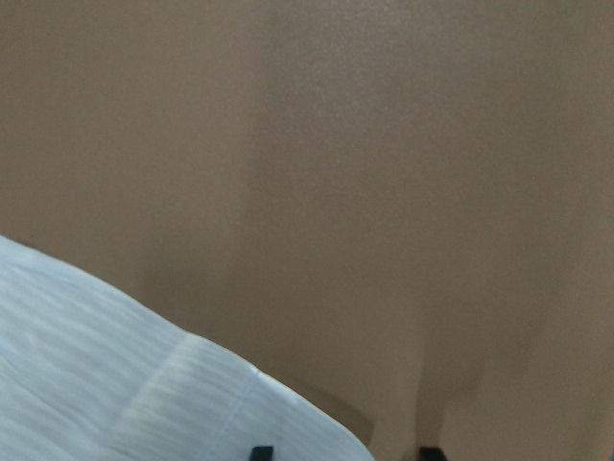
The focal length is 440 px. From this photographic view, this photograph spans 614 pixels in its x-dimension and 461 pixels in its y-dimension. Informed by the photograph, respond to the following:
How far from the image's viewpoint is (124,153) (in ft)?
0.49

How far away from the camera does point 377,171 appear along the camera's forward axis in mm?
154

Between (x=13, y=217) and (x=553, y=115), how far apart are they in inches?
7.44

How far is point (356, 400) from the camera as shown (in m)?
0.16

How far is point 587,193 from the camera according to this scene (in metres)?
0.16

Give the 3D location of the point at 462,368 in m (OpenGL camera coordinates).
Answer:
(0.055, -0.050, -0.158)

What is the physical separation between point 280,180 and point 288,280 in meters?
0.04

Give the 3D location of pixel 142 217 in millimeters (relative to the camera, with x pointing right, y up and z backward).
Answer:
(-57, 4, -152)

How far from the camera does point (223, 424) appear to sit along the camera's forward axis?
6.03 inches

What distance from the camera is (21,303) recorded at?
0.493 ft

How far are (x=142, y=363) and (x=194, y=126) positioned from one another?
3.27 inches

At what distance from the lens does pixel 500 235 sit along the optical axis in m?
0.16

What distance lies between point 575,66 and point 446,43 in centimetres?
4.6

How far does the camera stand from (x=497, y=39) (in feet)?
0.50

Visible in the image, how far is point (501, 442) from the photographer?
0.525 feet

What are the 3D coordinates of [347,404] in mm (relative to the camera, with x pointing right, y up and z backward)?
(14, -62, -157)

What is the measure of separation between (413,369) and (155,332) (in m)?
0.09
